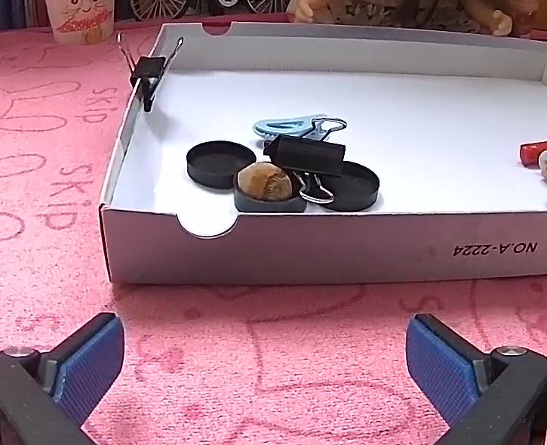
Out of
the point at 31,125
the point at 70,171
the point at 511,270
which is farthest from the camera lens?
the point at 31,125

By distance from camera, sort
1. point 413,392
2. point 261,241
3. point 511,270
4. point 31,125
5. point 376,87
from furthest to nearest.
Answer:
point 376,87, point 31,125, point 511,270, point 261,241, point 413,392

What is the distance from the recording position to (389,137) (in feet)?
1.040

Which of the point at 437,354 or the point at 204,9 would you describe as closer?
the point at 437,354

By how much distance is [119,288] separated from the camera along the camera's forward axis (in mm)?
209

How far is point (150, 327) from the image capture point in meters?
0.195

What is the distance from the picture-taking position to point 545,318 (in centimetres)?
20.5

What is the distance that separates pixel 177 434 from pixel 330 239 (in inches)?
3.36

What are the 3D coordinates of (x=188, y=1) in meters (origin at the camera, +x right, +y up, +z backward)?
(-0.077, 0.199, -0.480)

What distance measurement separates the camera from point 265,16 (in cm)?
48.4

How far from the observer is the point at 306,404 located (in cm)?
17.2

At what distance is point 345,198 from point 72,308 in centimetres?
12.7

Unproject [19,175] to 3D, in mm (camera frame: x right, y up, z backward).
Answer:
(-131, 23, -270)

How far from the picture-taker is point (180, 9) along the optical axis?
48.2 centimetres

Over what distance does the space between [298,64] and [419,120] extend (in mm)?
103

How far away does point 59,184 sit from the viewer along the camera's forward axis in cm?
26.5

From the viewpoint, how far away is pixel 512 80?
40.4 cm

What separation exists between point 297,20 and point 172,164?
17.4cm

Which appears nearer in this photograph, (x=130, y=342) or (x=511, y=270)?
(x=130, y=342)

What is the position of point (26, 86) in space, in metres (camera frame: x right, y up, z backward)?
(-0.179, 0.096, -0.371)

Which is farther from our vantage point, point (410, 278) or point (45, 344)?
point (410, 278)

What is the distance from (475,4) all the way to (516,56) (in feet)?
0.179

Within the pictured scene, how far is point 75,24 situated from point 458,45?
311 mm
